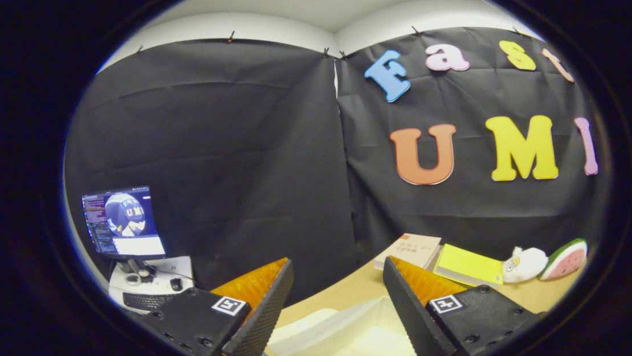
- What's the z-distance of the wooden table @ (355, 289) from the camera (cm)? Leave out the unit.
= 49.5
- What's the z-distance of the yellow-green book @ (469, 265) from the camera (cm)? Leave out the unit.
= 33.5
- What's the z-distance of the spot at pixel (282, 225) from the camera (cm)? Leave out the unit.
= 84.7
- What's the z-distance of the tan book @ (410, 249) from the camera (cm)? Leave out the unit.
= 50.0
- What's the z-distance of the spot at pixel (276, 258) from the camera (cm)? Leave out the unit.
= 80.6
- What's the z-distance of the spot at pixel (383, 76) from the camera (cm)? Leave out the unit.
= 92.1
